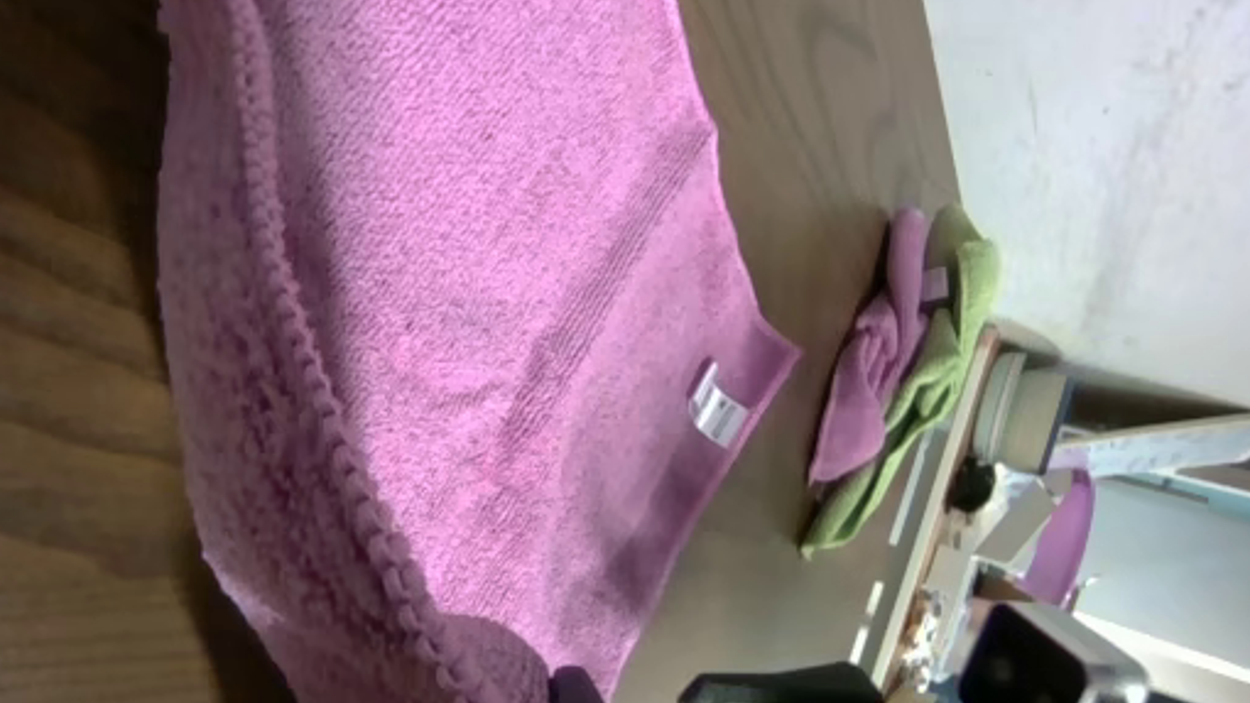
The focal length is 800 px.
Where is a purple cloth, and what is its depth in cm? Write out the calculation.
Location: (890, 324)
Opposite edges: (832, 477), (926, 223)
Span in pixels = √((926 - 832)² + (477 - 223)²) = 271 px
Real span ≈ 18.3 cm
Distance from the camera = focal length × real span / span in pixels = 800 × 18.3 / 271 = 54.0 cm
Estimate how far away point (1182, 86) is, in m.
0.55
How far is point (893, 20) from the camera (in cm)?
44.3
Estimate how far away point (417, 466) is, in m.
0.21
